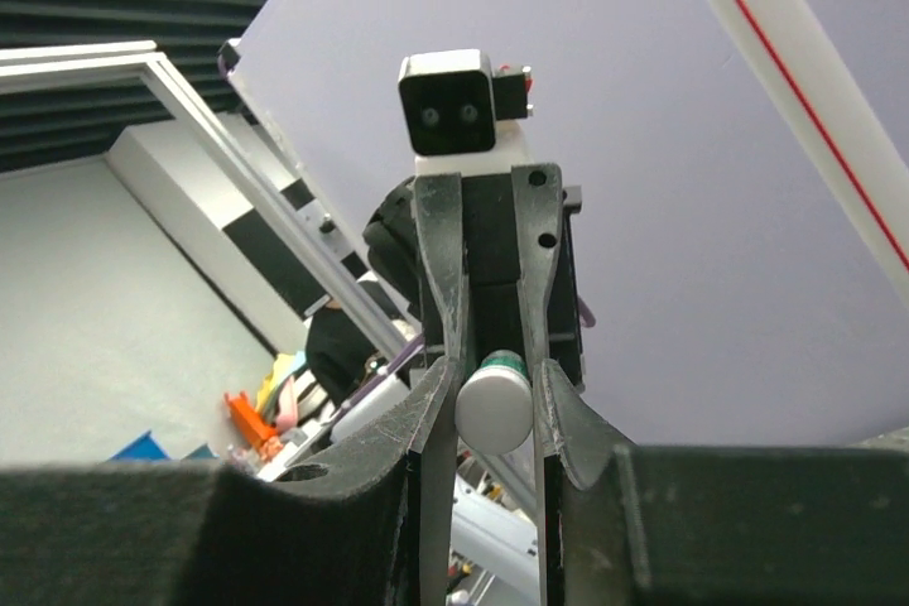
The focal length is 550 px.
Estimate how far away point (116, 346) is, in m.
2.806
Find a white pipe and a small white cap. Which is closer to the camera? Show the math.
White pipe: pixel (774, 30), depth ≈ 22.7 cm
Small white cap: pixel (495, 413), depth ≈ 13.0 cm
Comparison: 13.0 < 22.7
Answer: small white cap
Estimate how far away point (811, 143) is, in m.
0.211
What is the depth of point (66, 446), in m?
2.434
